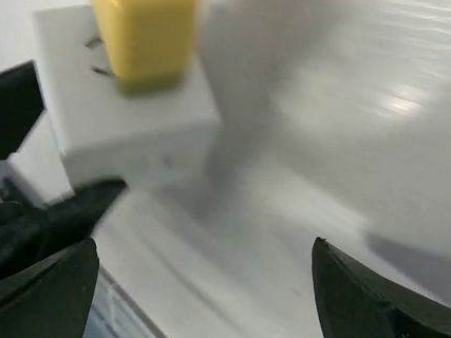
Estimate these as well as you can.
gripper stays still: does the white socket block at (153, 138) need to go right to line up with it? Write 1 for yes and 0 for no.
1
Is advancing the gripper 0.08 metres enough to take its fingertips past the white socket block at (153, 138)? Write 1 for yes and 0 for no.
1
